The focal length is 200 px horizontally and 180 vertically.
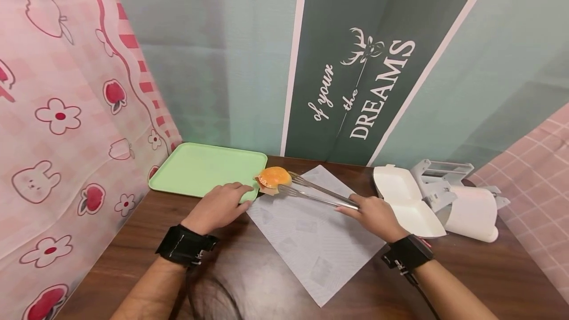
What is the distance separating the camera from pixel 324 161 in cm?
70.7

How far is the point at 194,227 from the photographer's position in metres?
0.35

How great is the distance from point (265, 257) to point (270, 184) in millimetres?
186

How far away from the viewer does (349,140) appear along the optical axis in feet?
2.10

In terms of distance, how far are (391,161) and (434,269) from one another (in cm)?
38.9

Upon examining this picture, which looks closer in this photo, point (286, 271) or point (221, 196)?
point (221, 196)

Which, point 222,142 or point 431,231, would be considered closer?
point 431,231

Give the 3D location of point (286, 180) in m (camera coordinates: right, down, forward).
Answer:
(0.017, 0.060, 0.551)

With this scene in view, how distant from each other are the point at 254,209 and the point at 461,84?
0.61m

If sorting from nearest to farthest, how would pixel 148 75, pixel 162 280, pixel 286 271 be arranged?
pixel 162 280
pixel 286 271
pixel 148 75

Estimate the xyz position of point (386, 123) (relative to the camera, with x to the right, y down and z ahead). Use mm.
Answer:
(303, -117, 581)

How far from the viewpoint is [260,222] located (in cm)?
52.2

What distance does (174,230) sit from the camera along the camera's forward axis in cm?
34.5

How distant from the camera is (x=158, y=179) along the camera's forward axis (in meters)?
0.58

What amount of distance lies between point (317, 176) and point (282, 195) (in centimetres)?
14.8

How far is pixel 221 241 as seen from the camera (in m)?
0.48

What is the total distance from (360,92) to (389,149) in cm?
23.1

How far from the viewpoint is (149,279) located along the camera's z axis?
318mm

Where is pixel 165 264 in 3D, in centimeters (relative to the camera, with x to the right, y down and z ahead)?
(-18.0, 18.1, 32.2)

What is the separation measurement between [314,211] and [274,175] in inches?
6.15

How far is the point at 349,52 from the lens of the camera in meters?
0.44

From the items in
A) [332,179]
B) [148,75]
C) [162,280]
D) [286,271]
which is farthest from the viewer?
[332,179]

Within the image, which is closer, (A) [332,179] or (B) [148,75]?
(B) [148,75]
